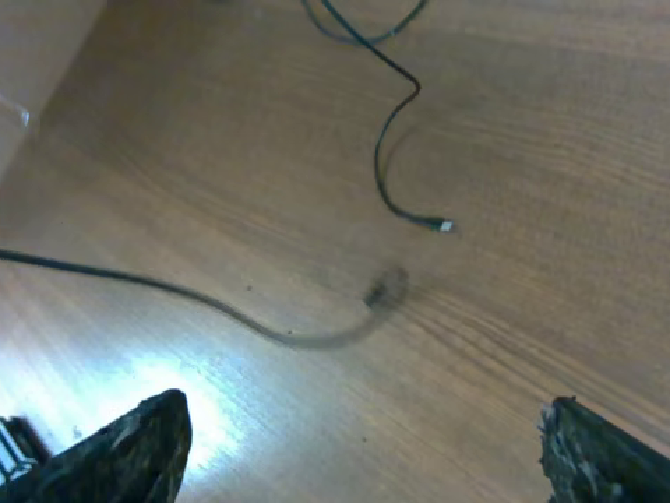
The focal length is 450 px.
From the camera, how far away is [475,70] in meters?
0.404

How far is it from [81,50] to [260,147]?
499mm

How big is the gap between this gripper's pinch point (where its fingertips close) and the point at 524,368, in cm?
25.5

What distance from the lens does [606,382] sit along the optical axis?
283 mm

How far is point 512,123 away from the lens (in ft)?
1.214

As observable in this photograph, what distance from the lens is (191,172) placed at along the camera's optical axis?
1.823ft

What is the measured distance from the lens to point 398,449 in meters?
0.339

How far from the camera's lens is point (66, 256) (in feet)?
2.064

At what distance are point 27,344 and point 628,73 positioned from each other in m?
0.731

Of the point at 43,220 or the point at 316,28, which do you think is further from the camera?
the point at 43,220

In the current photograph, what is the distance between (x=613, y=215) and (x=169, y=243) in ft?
1.476

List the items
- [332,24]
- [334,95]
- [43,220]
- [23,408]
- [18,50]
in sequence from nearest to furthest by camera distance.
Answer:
[334,95] → [332,24] → [23,408] → [43,220] → [18,50]

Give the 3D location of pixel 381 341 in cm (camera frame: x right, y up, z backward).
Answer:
(3.9, -7.4, -37.1)

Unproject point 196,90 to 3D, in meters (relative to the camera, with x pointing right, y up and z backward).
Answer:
(-0.179, 0.209, -0.602)

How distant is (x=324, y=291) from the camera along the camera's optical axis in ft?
1.355

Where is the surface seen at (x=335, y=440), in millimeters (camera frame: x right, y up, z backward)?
(1, -152, -366)

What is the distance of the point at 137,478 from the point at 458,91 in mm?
404

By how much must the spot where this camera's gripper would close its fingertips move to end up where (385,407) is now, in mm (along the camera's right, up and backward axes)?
(33, -87, -259)

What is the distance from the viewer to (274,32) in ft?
1.842

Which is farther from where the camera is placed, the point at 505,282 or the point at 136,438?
the point at 505,282

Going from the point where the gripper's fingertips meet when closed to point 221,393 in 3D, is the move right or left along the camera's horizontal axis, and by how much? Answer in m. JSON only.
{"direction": "left", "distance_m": 0.114}

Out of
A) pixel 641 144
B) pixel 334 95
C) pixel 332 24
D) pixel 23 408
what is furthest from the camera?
pixel 23 408

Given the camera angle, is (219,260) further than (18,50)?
No

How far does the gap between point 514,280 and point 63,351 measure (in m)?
0.529

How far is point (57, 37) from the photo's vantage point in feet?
2.539

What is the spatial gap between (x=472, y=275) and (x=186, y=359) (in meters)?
0.298

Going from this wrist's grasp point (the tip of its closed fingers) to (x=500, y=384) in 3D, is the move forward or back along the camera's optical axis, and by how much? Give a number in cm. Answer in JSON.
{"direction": "forward", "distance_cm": 22.1}
